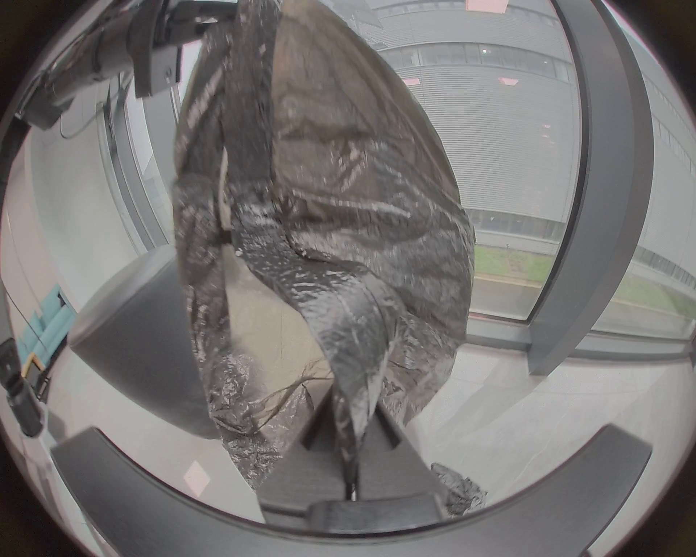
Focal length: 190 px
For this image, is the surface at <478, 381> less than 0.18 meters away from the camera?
No.

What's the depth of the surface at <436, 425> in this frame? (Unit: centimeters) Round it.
The surface at <436, 425> sits about 34 centimeters away.

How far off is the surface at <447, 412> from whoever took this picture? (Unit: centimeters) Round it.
About 36 centimeters from the camera.

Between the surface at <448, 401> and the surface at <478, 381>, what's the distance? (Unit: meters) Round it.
About 0.10 meters.

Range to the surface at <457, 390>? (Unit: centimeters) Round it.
It's 39 centimeters away.

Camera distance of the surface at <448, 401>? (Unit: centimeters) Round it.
I'd say 38 centimeters.

